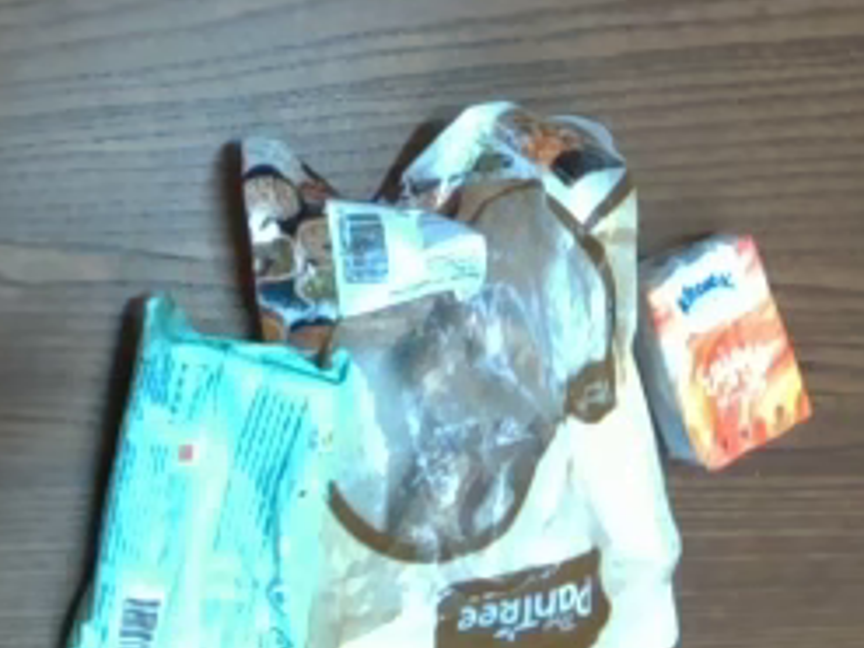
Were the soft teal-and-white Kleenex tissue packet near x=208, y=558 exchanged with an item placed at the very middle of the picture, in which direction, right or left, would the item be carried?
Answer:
left
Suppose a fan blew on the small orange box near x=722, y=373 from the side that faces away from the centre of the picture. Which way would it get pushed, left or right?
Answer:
left
